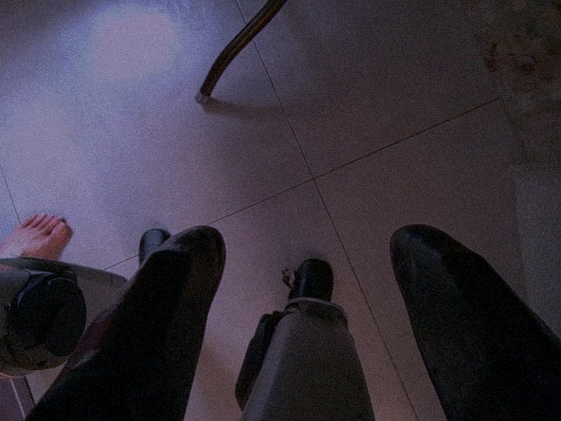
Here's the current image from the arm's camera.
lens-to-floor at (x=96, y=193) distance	680 mm
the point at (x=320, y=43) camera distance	625 mm
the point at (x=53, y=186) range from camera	693 mm
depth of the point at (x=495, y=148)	599 mm
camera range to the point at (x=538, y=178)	589 mm
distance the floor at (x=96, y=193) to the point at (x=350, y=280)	504 mm
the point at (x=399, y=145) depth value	614 mm
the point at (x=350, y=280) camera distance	624 mm
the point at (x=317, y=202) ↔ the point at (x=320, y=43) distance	282 mm
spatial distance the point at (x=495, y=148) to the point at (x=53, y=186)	821 mm
